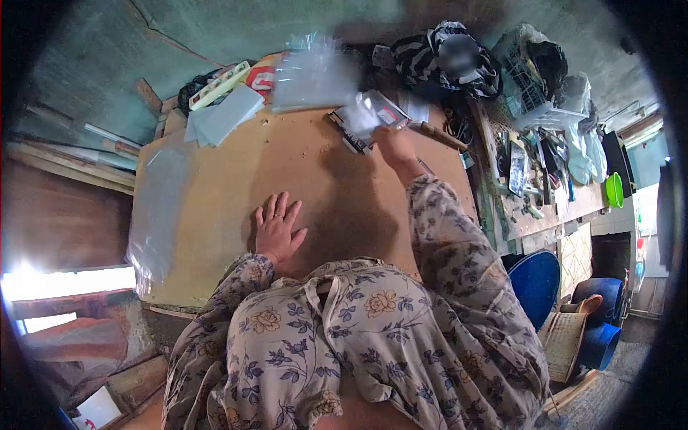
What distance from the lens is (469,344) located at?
0.497 ft

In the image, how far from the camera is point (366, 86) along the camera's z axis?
1.851 ft

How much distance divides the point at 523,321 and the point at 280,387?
0.818 feet

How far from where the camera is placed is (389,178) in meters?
0.511

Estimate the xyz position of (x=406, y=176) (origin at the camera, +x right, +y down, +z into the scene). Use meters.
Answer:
(0.138, -0.075, 0.422)

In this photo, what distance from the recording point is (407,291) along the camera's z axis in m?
0.236

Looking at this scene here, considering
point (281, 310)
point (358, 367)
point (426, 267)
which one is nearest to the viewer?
point (358, 367)

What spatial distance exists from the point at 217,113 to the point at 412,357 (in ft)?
2.303

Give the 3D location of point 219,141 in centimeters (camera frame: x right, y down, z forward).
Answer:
(-32.8, -20.3, 52.6)

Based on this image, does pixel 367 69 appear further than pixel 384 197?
Yes

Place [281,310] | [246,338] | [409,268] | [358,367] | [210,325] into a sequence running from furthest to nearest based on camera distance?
[409,268] → [210,325] → [281,310] → [246,338] → [358,367]

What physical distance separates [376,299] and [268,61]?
2.238 ft

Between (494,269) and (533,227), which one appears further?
(533,227)

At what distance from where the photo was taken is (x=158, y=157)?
1.679ft

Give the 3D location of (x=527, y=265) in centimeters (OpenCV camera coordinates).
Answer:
(104.1, 27.7, 84.7)

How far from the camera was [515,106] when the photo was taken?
1.594ft

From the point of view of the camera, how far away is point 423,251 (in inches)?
13.88

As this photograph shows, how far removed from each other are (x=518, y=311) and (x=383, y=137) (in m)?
0.403

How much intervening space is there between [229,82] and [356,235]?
1.961ft

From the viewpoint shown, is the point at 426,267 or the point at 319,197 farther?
the point at 319,197

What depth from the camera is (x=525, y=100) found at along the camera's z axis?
42.6cm

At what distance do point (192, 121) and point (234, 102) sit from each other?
0.504 ft

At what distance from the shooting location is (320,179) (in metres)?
0.517
